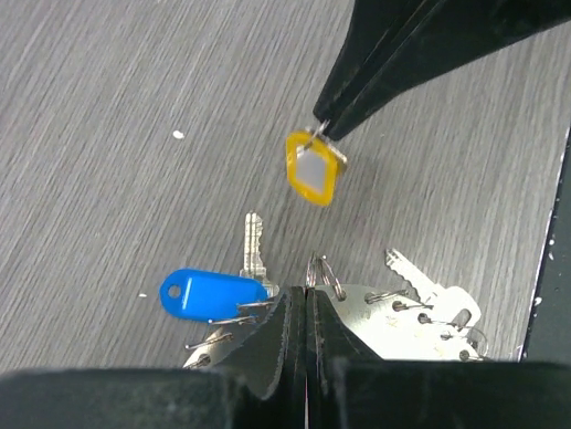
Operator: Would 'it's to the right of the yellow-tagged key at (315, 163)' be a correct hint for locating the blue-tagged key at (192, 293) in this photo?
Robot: no
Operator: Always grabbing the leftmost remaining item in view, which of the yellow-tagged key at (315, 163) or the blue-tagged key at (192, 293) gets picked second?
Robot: the yellow-tagged key
